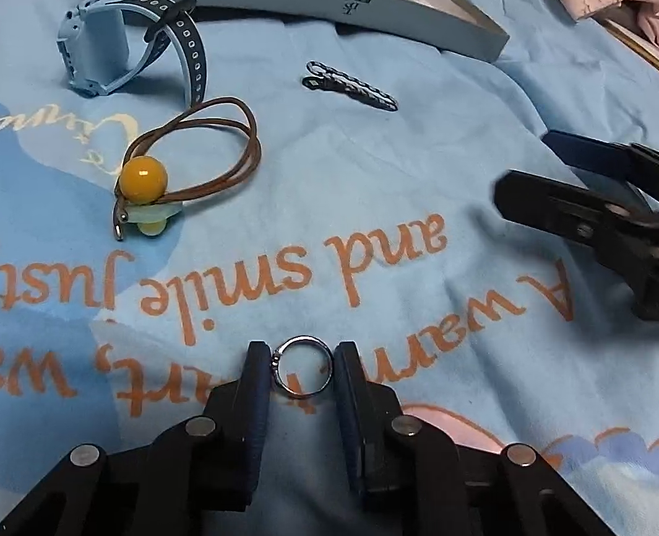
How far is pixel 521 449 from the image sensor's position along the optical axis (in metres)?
0.071

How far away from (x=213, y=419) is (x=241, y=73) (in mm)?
178

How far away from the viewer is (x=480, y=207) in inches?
5.74

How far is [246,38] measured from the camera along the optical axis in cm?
20.4

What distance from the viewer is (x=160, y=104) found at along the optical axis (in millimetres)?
160

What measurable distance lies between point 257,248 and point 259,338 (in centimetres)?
3.1

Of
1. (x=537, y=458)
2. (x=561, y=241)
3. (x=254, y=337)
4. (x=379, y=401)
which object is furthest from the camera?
(x=561, y=241)

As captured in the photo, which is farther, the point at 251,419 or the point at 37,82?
the point at 37,82

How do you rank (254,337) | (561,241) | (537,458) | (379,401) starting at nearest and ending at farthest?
(537,458), (379,401), (254,337), (561,241)

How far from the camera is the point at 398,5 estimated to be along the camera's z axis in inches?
8.89

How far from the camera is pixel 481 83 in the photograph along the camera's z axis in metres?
0.241

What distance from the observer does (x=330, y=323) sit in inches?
4.64

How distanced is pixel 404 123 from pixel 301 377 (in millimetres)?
142

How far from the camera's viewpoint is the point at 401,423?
3.17 inches

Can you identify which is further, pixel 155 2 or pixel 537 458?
pixel 155 2

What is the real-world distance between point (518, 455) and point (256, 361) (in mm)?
70

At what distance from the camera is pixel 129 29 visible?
188 mm

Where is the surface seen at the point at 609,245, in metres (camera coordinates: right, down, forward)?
(0.088, -0.006, 0.095)

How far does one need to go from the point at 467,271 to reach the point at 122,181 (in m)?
0.126

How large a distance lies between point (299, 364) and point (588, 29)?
54.6cm

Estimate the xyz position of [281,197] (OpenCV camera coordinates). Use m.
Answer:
(-0.017, -0.026, 0.136)

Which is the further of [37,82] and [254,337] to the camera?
[37,82]

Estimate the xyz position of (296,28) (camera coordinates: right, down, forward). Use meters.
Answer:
(-0.020, -0.164, 0.224)
